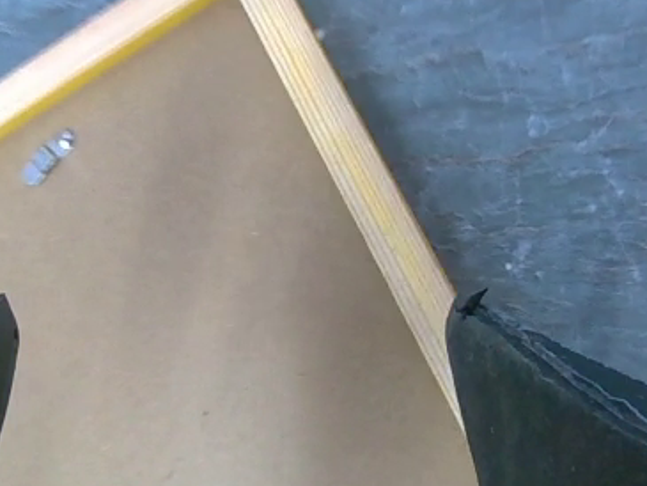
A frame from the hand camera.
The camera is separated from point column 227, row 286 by 24.9 centimetres.
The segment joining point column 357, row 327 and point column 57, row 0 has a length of 16.5 centimetres.
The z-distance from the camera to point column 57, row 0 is 27.7 centimetres.
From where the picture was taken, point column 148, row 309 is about 25.4 centimetres away.
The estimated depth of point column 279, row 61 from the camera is 24.7 centimetres.
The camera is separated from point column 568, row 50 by 23.7 centimetres.
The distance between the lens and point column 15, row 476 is 25.7 centimetres.
